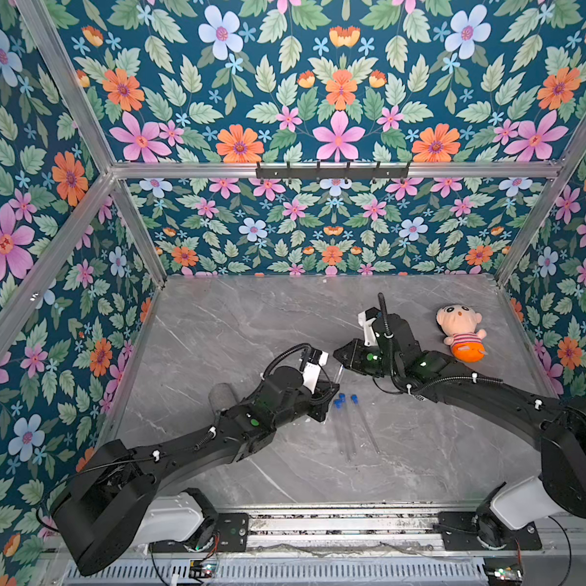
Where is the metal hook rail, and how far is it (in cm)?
(288, 173), 93.9 cm
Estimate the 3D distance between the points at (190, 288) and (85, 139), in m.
0.497
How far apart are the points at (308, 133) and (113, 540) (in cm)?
88.0
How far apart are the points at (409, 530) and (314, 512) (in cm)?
20.7
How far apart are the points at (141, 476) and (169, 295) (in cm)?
83.2
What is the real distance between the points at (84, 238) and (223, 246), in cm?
39.8
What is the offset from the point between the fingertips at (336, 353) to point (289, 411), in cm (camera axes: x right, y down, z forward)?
-10.0, 9.1, -16.0
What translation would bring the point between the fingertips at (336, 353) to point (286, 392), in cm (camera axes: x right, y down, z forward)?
-10.1, 4.2, -21.6
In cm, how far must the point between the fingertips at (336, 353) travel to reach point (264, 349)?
28.5
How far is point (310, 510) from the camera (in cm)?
79.7
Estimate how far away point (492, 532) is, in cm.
65.0
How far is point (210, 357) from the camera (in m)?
1.034
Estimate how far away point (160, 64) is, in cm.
77.0
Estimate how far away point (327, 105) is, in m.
0.839
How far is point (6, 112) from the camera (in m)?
0.658
